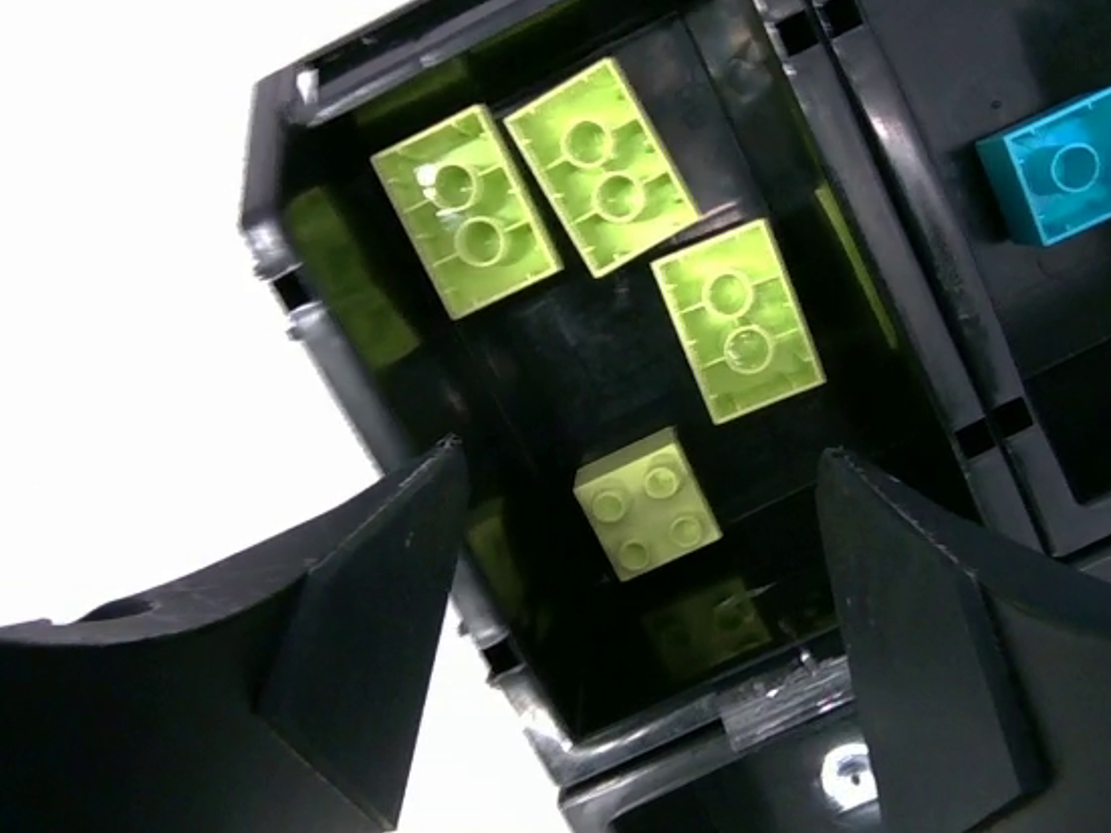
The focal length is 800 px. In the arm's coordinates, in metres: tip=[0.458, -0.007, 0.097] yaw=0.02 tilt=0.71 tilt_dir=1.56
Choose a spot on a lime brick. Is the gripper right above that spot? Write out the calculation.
Lime brick: pixel (450, 178)
Where the gripper would land: (636, 382)
Gap right in the image ≈ -0.048 m
Gap up in the image ≈ 0.059 m
Image right, in the arm's axes = (cos(yaw), sin(yaw)) = (cos(0.02), sin(0.02)) = (1.000, 0.020)
Image up, in the arm's axes = (-sin(yaw), cos(yaw)) = (-0.020, 1.000)
Move = gap right × image right + gap up × image up = -0.048 × (1.000, 0.020) + 0.059 × (-0.020, 1.000) = (-0.049, 0.058) m
Goal = tip + move = (0.458, -0.007) + (-0.049, 0.058) = (0.409, 0.051) m
Length of the move = √((-0.049)² + 0.058²) = 0.076 m
Lined up (within 0.02 m)? 0.076 ≥ 0.02, so no
